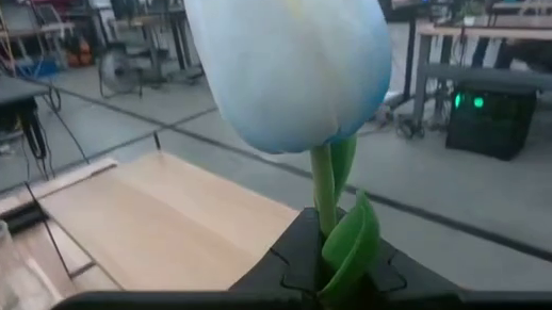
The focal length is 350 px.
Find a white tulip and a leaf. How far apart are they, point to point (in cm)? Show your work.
White tulip: pixel (288, 53), depth ≈ 7.2 cm
Leaf: pixel (350, 246), depth ≈ 7.7 cm
Gap across the image ≈ 4.4 cm
Depth gap = 7.7 - 7.2 = 0.5 cm
Total distance = √(gap across the image² + depth gap²) = √(4.4² + 0.5²) = 4.4 cm
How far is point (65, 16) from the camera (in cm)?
512.3
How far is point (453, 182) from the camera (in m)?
2.244
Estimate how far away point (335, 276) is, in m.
0.075
